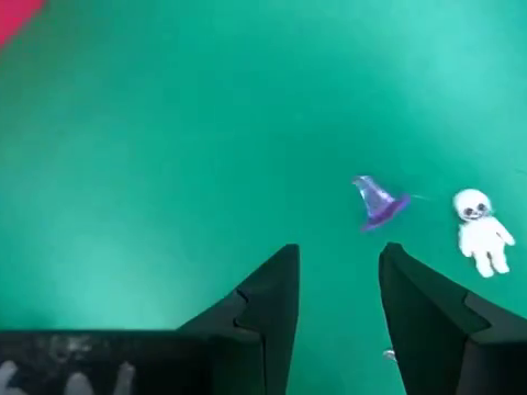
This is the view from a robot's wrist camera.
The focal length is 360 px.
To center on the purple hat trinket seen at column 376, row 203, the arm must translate right.
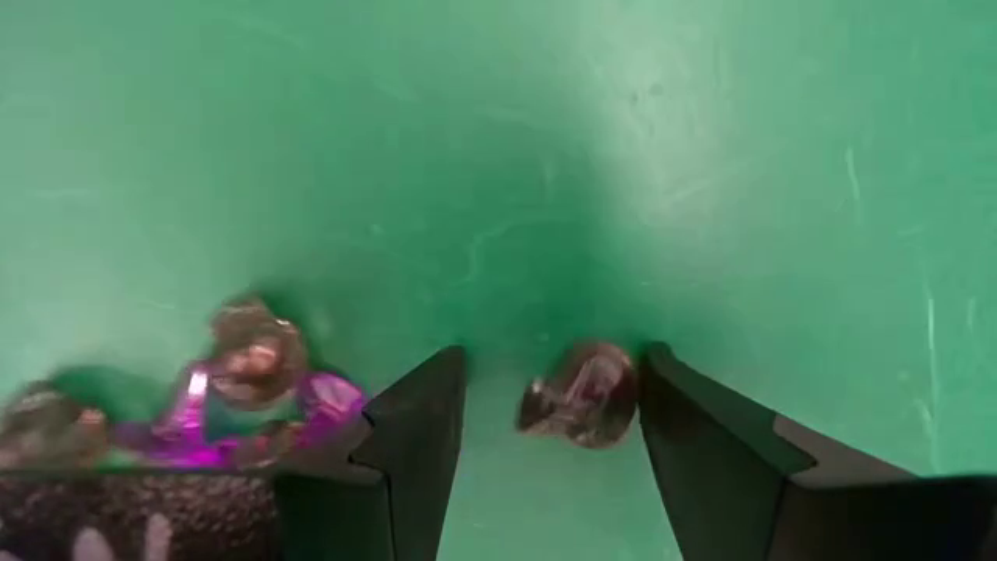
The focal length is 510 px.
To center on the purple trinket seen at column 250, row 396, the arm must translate left.
